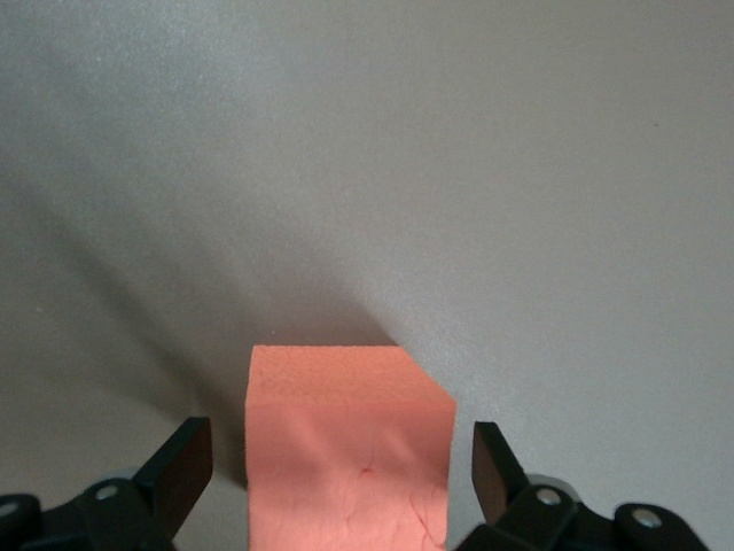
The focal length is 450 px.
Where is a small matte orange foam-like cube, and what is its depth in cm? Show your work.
Location: (350, 425)
Edges: (246, 448), (449, 448)
Size in pixels = 449 - 246 = 203 px
Physical size: about 5.5 cm
Depth = focal length * physical size / size in pixels = 450 * 5.5 / 203 = 12.2 cm
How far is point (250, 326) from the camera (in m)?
0.167
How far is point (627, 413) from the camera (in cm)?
20.7
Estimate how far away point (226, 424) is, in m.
0.167
